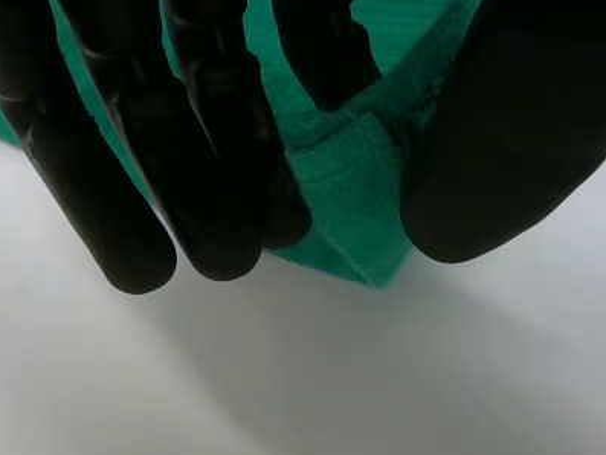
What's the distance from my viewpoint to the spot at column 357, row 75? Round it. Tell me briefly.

6in from the camera.

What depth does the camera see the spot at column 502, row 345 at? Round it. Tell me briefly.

The camera is 7in from the spot at column 502, row 345.

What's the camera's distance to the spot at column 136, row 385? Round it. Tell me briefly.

8in from the camera.

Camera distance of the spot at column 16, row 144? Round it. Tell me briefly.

Approximately 11in.

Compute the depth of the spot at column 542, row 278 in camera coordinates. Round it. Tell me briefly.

About 7in.

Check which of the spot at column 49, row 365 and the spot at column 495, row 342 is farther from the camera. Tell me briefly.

That would be the spot at column 49, row 365.

